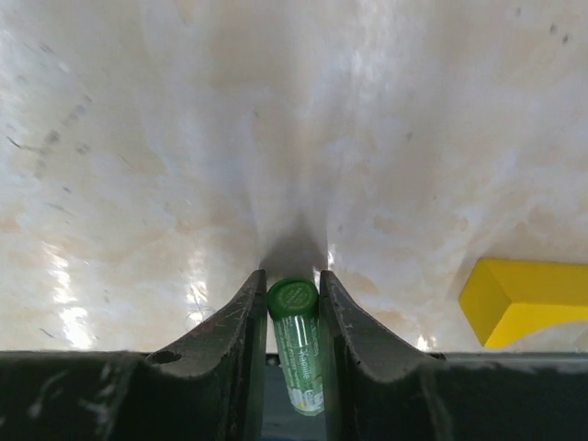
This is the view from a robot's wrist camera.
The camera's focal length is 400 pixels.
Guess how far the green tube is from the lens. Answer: Roughly 0.144 m
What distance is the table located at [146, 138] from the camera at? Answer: Roughly 0.119 m
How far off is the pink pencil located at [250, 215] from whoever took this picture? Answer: No pink pencil visible
